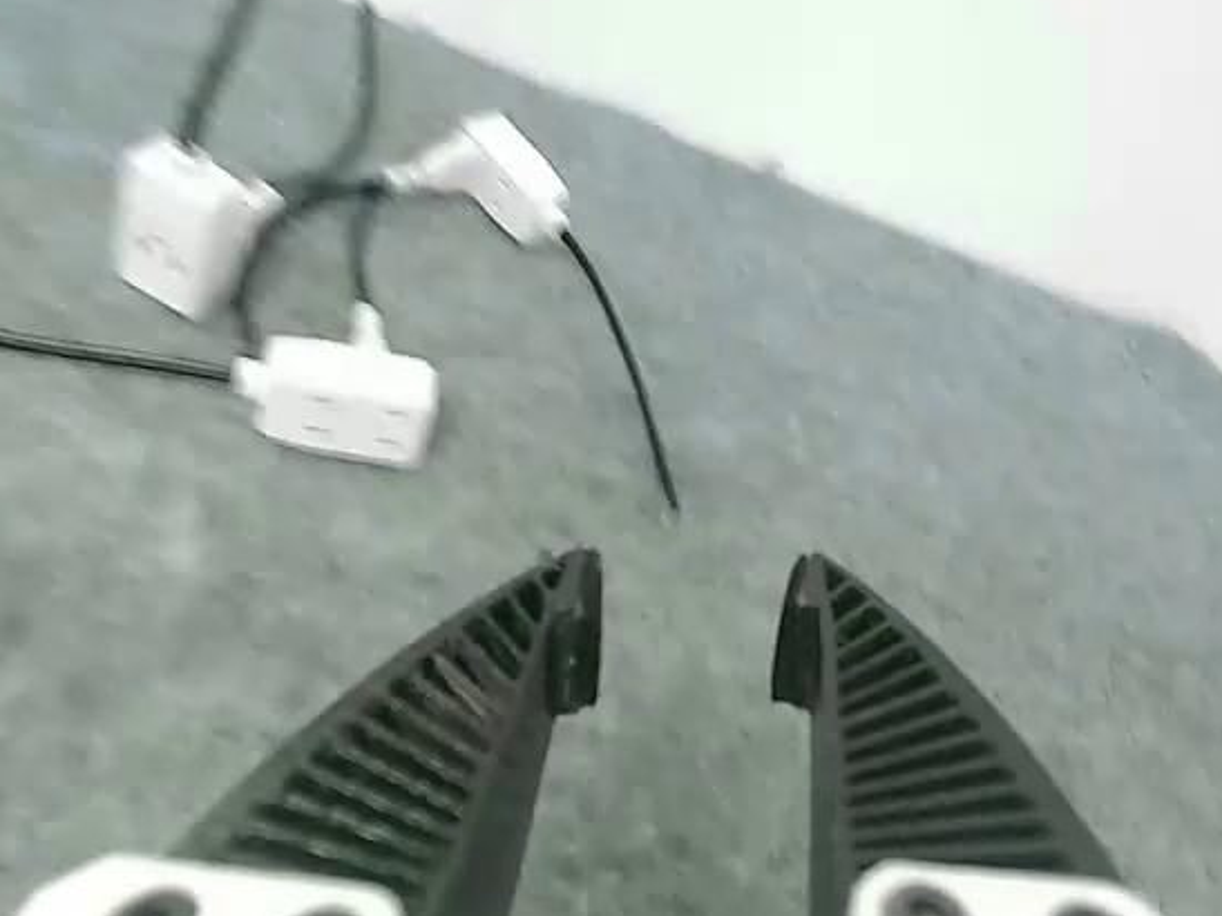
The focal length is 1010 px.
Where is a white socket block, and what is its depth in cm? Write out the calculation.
Position in the image: (191, 220)
Edge pixels: (116, 195), (242, 258)
Apparent size = √((242 − 116)² + (258 − 195)²) = 141 px
True size ≈ 4.2 cm
Distance from the camera = focal length × true size ÷ apparent size = 1010 × 4.2 ÷ 141 = 30.1 cm
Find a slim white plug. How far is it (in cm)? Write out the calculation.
Position in the image: (333, 398)
Edge pixels: (238, 362), (436, 395)
Apparent size = √((436 − 238)² + (395 − 362)²) = 201 px
True size ≈ 5.7 cm
Distance from the camera = focal length × true size ÷ apparent size = 1010 × 5.7 ÷ 201 = 28.6 cm
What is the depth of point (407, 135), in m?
0.43
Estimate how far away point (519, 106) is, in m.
0.48
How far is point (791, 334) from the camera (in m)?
0.46
